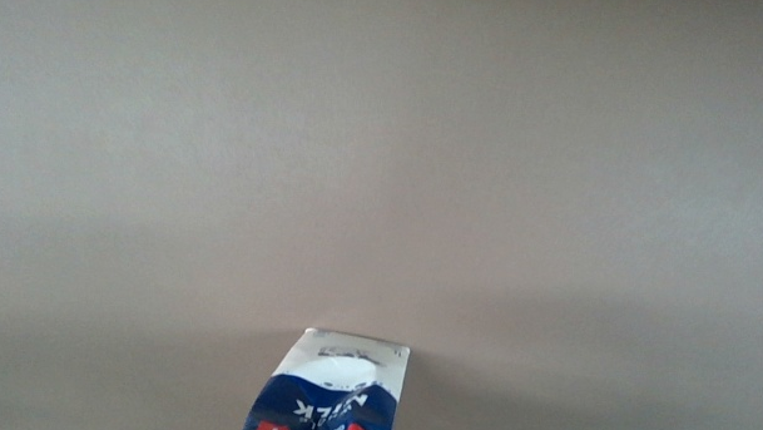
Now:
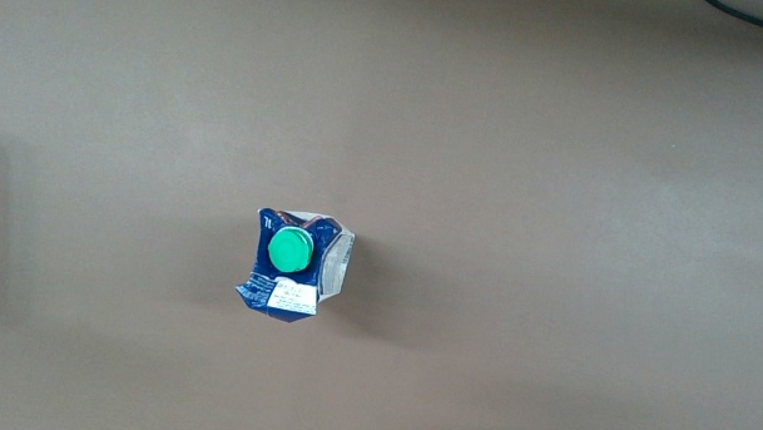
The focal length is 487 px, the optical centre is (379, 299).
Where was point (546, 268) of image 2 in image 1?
[726, 389]
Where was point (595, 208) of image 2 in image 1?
out of view
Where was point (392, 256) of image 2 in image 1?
[471, 380]
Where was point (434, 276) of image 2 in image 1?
[538, 408]
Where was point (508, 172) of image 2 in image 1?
[662, 238]
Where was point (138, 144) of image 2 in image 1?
[64, 227]
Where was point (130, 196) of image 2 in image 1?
[62, 305]
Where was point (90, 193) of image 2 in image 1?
[3, 304]
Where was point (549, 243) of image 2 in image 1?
[731, 350]
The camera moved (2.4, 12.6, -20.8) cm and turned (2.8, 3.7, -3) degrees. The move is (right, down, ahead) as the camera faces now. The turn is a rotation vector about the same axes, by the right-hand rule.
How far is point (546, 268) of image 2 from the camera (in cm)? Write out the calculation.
Match in image 1: (726, 389)
Lens distortion: small
With the camera's turn undone = (726, 389) rotated by (-2.8, -3.7, 3) degrees = (679, 426)
Disparity in y = 426 - 268 = 158 px
Pixels from centre = 426 - 299 = 127 px
Depth = (focal length * move down - pixels from centre * move ahead) / disparity = (487 * 12.6 - 127 * (-20.8)) / 158 = (6136.2 - (-2641.6)) / 158 = 8777.8 / 158 = 55.6 cm
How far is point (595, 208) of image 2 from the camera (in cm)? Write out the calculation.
Match in image 1: out of view, so can't triangulate
Depth by eye: about 54.2 cm
